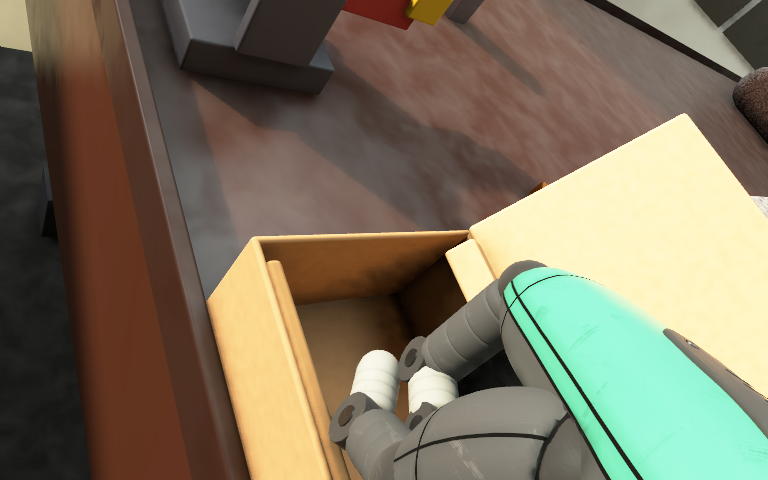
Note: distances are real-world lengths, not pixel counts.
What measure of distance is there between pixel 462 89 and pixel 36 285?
0.778 meters

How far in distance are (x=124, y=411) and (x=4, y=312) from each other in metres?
0.663

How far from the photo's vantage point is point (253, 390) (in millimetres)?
184

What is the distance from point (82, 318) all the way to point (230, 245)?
223 mm

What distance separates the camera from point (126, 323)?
30.0 centimetres

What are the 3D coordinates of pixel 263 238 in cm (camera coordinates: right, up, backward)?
(-4.4, 0.1, -18.4)

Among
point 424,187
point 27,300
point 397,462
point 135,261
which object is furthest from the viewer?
point 27,300

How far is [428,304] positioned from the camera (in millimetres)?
280

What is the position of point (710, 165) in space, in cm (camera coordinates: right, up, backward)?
(14.0, 3.2, -21.8)

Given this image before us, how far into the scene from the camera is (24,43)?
1.109 meters

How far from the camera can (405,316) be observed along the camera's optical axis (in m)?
0.293

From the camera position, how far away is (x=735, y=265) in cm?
20.6

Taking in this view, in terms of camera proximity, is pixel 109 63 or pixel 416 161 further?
pixel 416 161

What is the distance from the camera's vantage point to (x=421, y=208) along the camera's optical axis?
0.365 m

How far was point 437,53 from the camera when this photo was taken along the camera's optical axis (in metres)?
0.519

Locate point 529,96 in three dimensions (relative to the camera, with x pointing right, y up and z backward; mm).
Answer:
(171, 168, -597)

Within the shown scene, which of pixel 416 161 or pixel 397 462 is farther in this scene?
pixel 416 161

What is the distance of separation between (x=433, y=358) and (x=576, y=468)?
7.4 centimetres

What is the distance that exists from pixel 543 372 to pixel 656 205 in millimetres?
154

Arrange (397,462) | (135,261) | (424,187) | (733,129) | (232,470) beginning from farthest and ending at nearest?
1. (733,129)
2. (424,187)
3. (135,261)
4. (232,470)
5. (397,462)

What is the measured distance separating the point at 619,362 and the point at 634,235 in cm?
15.0

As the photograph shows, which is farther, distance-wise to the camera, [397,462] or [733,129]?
[733,129]

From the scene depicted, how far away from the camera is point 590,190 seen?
23.5 centimetres
